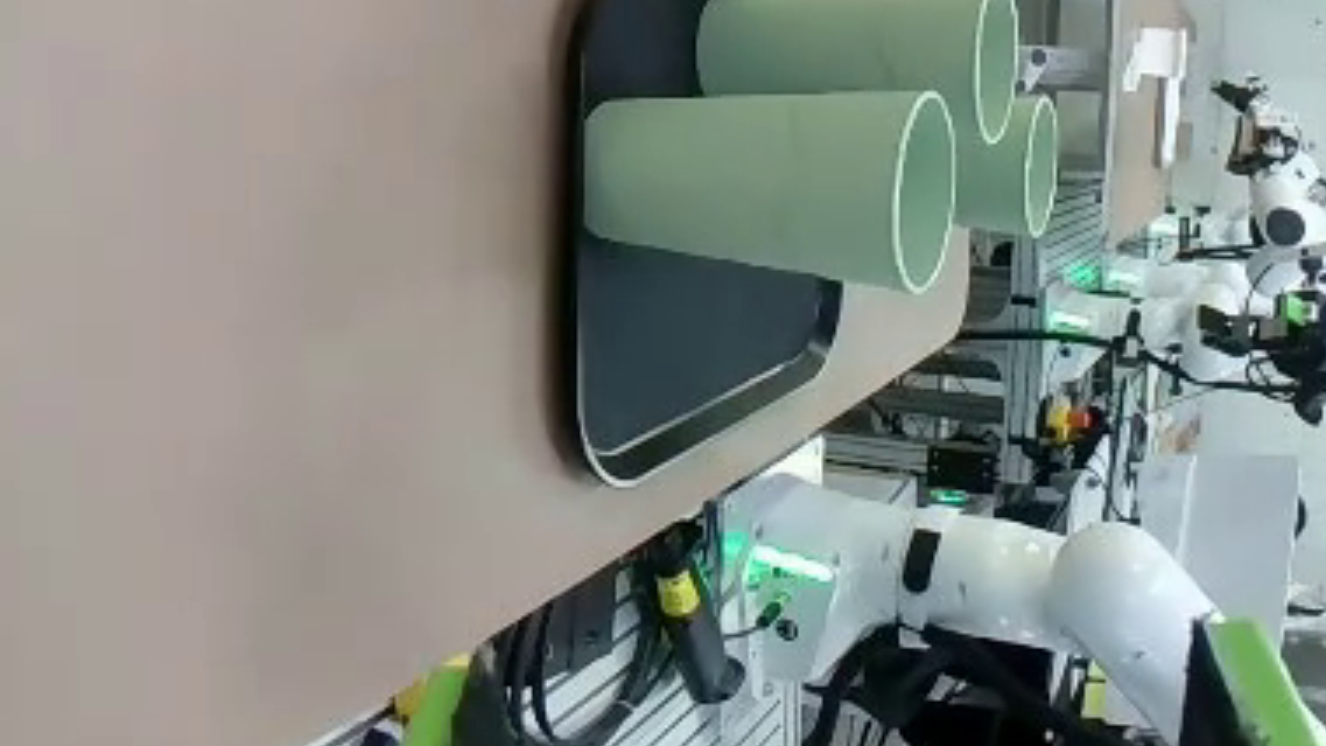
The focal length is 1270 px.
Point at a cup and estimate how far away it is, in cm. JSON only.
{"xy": [809, 183], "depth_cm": 51.5}
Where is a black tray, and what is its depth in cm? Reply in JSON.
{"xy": [687, 348], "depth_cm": 68.9}
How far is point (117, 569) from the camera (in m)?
0.33
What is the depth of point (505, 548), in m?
0.54
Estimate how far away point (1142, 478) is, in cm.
271.0
